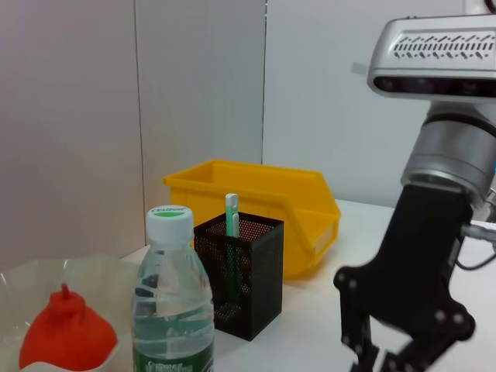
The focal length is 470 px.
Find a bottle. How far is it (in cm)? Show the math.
Location: (172, 311)
Opposite edges: (135, 288), (210, 288)
Size in pixels = 210 - 135 = 75 px
True size ≈ 5.2 cm
Depth = focal length · true size / size in pixels = 470 · 5.2 / 75 = 32.6 cm
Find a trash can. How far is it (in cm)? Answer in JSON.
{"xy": [271, 198], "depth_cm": 58.1}
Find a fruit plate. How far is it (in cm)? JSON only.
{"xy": [23, 283], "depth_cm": 51.1}
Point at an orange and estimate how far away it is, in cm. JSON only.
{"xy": [66, 334], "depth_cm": 40.7}
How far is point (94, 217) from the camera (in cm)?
62.4
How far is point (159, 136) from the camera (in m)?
0.719
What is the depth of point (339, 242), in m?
0.747
